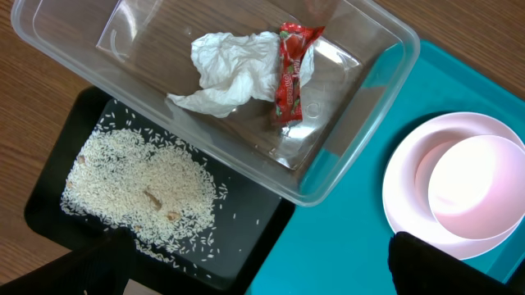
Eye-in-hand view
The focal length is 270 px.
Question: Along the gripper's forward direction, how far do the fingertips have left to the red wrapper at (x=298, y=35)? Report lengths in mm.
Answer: 255 mm

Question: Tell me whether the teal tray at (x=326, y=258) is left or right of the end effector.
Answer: Right

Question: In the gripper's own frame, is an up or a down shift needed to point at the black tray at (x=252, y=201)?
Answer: Down

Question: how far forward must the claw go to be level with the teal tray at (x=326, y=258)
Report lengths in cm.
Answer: 18.2 cm

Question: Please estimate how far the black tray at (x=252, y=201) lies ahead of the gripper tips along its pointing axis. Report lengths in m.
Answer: 0.206 m

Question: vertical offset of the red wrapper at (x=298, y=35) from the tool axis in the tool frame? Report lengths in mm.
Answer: 55 mm up

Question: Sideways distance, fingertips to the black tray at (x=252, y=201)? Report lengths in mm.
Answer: 15 mm to the left

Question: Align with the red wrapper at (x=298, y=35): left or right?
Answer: Right

